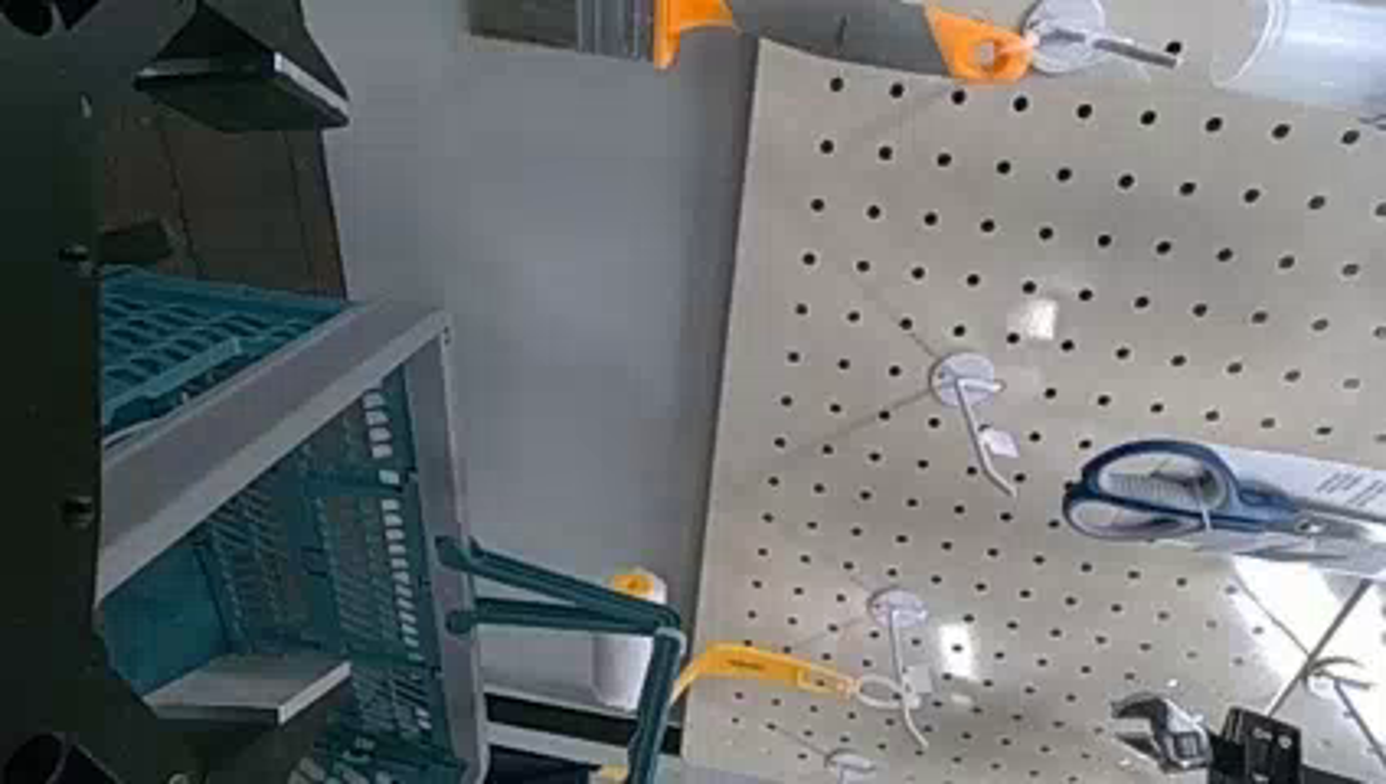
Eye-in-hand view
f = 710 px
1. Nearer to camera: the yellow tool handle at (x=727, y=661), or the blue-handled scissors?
Going with the blue-handled scissors.
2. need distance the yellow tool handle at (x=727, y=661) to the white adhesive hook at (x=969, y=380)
Around 22.1 centimetres.
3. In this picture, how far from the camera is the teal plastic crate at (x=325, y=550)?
Roughly 35.7 centimetres.
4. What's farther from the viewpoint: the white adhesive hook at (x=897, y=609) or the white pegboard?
Probably the white adhesive hook.
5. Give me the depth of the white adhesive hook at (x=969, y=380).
It's roughly 39.7 centimetres from the lens.
